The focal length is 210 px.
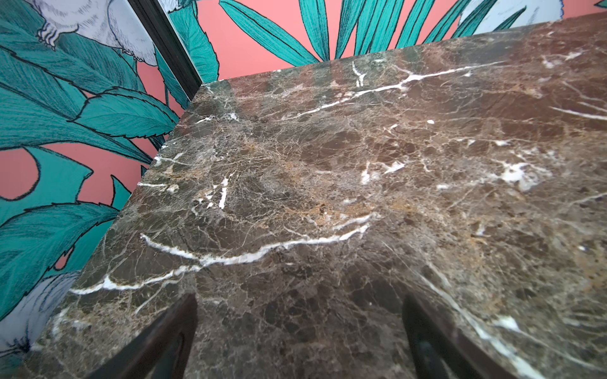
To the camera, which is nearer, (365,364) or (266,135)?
(365,364)

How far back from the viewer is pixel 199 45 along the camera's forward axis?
1.275ft

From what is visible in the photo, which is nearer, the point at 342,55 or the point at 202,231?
the point at 202,231

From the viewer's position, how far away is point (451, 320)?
0.130m

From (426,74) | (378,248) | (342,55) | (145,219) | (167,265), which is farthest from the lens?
(342,55)

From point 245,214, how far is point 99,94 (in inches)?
10.31

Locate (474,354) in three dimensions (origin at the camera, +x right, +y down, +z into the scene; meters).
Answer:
(0.050, 0.046, 0.060)

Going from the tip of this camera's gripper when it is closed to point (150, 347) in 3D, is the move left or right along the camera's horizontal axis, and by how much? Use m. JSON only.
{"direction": "left", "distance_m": 0.046}

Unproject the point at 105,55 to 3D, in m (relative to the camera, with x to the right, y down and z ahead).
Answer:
(-0.263, -0.163, 0.291)

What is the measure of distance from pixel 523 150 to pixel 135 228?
380 millimetres

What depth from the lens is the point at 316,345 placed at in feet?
0.448

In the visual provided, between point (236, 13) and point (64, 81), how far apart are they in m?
0.250

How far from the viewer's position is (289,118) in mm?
287

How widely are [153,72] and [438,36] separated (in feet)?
1.573

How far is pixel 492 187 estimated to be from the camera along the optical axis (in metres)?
0.172

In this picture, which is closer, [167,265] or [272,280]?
[272,280]

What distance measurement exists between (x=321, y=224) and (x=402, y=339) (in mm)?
90

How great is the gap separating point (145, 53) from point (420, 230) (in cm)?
46.0

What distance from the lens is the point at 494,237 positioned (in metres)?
0.151

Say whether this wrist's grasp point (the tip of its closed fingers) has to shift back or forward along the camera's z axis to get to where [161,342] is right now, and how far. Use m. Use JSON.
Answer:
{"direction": "back", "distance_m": 0.022}

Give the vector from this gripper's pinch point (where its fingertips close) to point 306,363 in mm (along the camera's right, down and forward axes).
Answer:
(7, 55, 39)

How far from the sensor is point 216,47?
38.8 centimetres

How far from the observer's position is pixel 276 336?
0.473ft

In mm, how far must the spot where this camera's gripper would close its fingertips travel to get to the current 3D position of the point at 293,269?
75

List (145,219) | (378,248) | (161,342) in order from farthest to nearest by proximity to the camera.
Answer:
(145,219)
(378,248)
(161,342)

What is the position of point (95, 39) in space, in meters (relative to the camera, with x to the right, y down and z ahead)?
(-0.267, -0.178, 0.281)

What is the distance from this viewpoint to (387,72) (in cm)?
30.1
